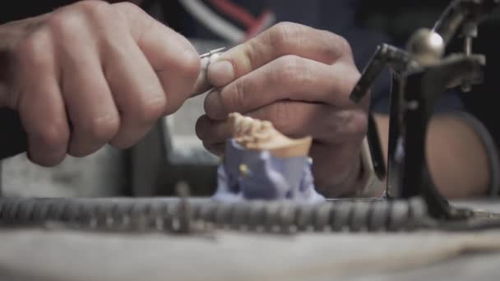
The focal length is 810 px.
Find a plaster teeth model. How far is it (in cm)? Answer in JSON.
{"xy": [265, 164], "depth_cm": 44.8}
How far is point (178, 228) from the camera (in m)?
0.422
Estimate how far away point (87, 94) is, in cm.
51.4
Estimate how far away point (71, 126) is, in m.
0.533
